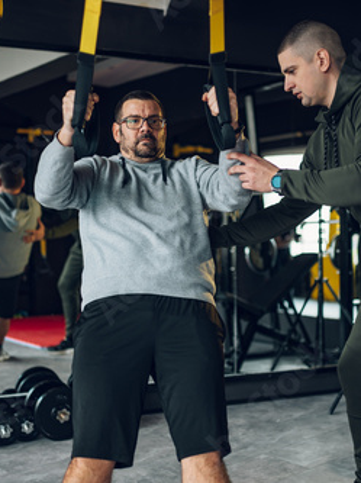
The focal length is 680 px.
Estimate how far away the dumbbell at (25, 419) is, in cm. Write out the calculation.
Opposite edges: (21, 402), (27, 441)
Actual size: about 19.8 cm
Apparent size = sqrt((27 - 21)^2 + (441 - 402)^2) = 39 px
Depth = focal length * actual size / apparent size = 680 * 19.8 / 39 = 345.2 cm
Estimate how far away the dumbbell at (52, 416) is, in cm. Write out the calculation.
Opposite edges: (53, 387), (53, 440)
Actual size: about 26.8 cm
Apparent size = 440 - 387 = 53 px
Depth = focal length * actual size / apparent size = 680 * 26.8 / 53 = 343.8 cm
